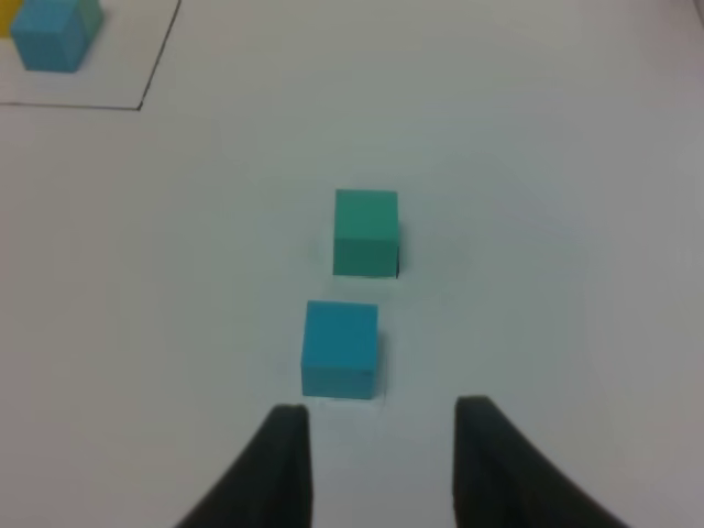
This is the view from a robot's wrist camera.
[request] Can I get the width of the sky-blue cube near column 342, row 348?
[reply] 0.041 m
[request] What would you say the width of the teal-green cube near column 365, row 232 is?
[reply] 0.040 m
